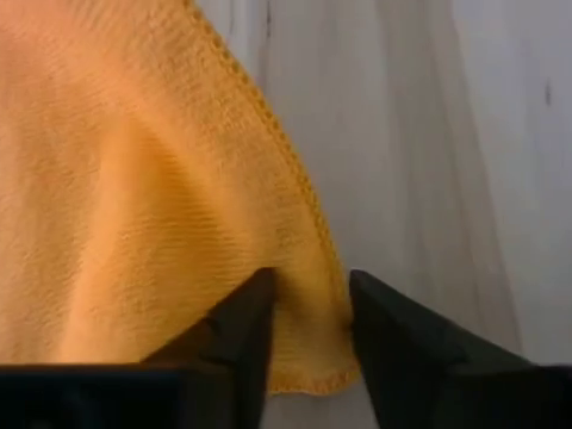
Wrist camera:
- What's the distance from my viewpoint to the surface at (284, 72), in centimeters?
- 12.4 cm.
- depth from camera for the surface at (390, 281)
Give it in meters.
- 0.113 m.
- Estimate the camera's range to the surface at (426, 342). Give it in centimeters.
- 6.5 cm.
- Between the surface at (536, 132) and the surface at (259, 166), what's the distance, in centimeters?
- 9.1 cm.
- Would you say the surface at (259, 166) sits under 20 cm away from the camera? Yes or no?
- Yes.
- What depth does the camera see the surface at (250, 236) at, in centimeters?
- 10.6 cm.
